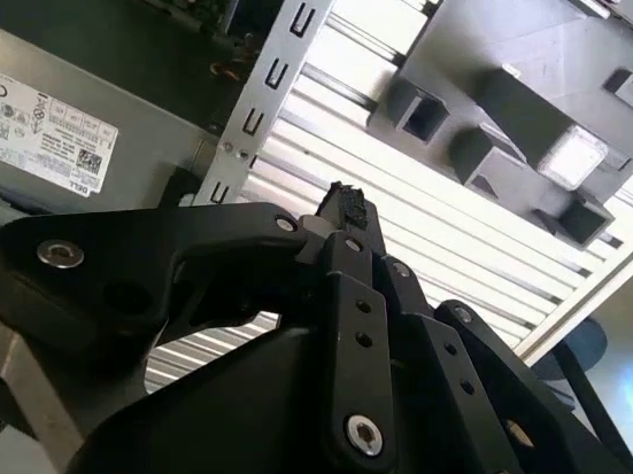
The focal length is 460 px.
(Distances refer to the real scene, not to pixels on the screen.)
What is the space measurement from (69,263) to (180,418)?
30mm

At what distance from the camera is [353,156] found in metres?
0.375

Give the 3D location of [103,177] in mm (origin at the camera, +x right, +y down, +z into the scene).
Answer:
(-102, -29, 220)

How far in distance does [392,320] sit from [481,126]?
289mm

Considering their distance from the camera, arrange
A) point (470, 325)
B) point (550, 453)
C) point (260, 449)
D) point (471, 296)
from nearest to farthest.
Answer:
point (260, 449), point (550, 453), point (470, 325), point (471, 296)

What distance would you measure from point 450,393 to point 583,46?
1.093 feet

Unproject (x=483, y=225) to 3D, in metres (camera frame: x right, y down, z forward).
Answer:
(0.151, -0.010, 0.406)

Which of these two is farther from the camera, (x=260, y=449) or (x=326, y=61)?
(x=326, y=61)

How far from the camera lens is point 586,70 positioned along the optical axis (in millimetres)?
323

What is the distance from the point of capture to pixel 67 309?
0.064 m

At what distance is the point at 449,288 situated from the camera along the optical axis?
0.447 metres

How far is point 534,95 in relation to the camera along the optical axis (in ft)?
0.876

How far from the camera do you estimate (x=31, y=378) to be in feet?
0.221

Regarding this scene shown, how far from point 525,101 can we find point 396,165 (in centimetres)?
12.3

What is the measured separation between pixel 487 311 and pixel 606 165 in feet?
0.595

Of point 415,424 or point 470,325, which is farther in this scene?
point 470,325

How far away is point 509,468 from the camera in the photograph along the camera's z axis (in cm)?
6.7

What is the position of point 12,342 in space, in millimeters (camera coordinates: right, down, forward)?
(-46, 16, 70)

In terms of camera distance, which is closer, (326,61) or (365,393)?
(365,393)

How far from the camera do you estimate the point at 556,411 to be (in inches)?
3.51

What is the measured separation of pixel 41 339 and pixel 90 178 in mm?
173

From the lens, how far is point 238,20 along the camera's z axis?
182 mm

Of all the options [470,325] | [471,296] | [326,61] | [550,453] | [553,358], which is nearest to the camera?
[550,453]
